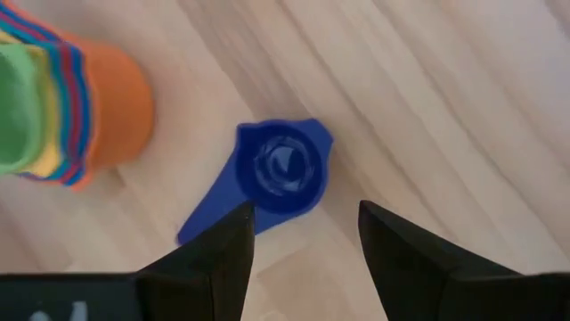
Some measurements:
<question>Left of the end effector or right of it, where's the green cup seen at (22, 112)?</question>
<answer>left</answer>
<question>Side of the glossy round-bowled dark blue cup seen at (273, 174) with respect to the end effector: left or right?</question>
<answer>left</answer>
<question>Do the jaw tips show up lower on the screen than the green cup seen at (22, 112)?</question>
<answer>yes</answer>
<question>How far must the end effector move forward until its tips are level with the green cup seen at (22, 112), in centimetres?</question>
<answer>~3.6 cm</answer>
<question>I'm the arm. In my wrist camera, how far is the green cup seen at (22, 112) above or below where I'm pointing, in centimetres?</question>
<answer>3.0 cm up</answer>
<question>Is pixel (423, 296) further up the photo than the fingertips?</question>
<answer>no</answer>
